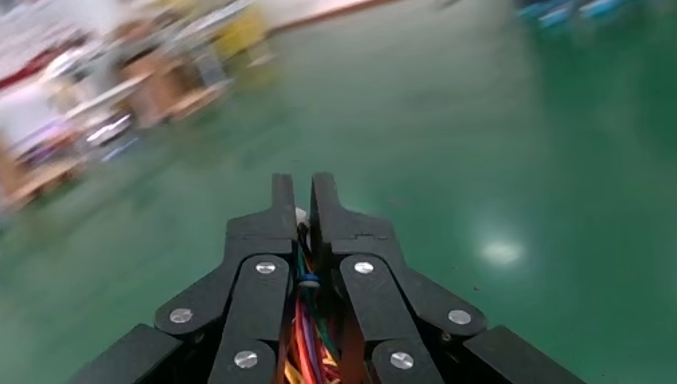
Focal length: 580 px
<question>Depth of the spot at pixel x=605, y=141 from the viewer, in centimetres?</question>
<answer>Somewhere near 303.6cm.</answer>
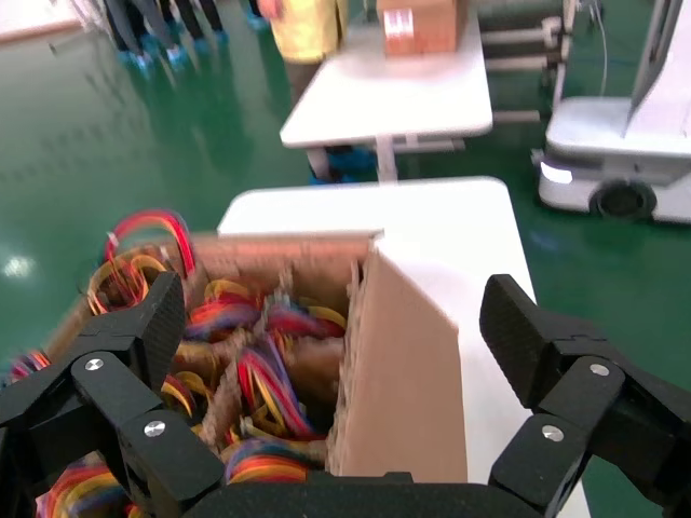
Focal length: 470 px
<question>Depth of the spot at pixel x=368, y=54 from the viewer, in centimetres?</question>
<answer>Somewhere near 177.5cm.</answer>
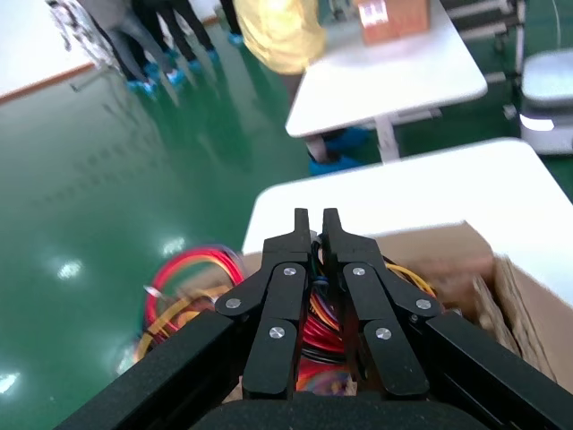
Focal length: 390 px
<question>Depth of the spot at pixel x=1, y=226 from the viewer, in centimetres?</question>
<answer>Somewhere near 314.8cm.</answer>
